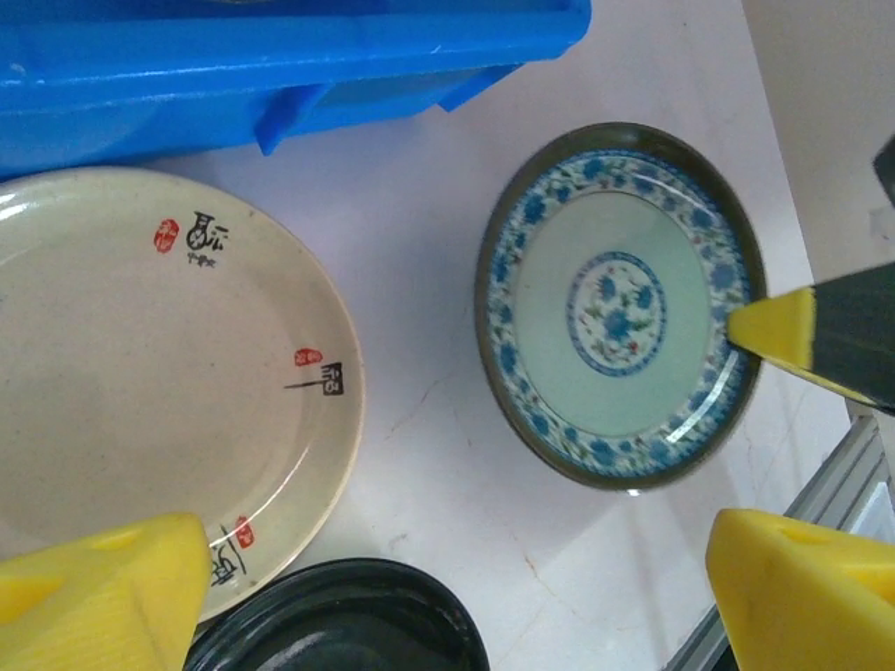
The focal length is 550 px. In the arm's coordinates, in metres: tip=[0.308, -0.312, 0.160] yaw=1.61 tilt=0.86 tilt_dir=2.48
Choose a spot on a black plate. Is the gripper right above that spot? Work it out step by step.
Black plate: at (350, 615)
Going straight down, the gripper lands at: (235, 482)
Gap right in the image ≈ 0.043 m
Gap up in the image ≈ -0.052 m
Image right, in the arm's axes = (cos(yaw), sin(yaw)) = (cos(1.61), sin(1.61)) = (-0.039, 0.999)
Image up, in the arm's axes = (-sin(yaw), cos(yaw)) = (-0.999, -0.039)
Move = gap right × image right + gap up × image up = 0.043 × (-0.039, 0.999) + (-0.052) × (-0.999, -0.039) = (0.050, 0.045) m
Target = tip + move = (0.308, -0.312) + (0.050, 0.045) = (0.358, -0.267) m
Distance to move = √(0.050² + 0.045²) = 0.067 m
Lined up (within 0.02 m)? 0.067 ≥ 0.02, so no
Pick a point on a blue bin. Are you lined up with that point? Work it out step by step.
Blue bin: at (280, 69)
Going straight down, the gripper lands at: (235, 482)
Gap right in the image ≈ -0.020 m, ignoring height (the point only appears right of the landing spot because of the viewpoint)
Gap up in the image ≈ 0.106 m
Image right, in the arm's axes = (cos(yaw), sin(yaw)) = (cos(1.61), sin(1.61)) = (-0.039, 0.999)
Image up, in the arm's axes = (-sin(yaw), cos(yaw)) = (-0.999, -0.039)
Move = gap right × image right + gap up × image up = -0.020 × (-0.039, 0.999) + 0.106 × (-0.999, -0.039) = (-0.105, -0.024) m
Target = tip + move = (0.308, -0.312) + (-0.105, -0.024) = (0.203, -0.336) m
Distance to move = √((-0.105)² + (-0.024)²) = 0.108 m
Lined up (within 0.02 m)? 0.108 ≥ 0.02, so no
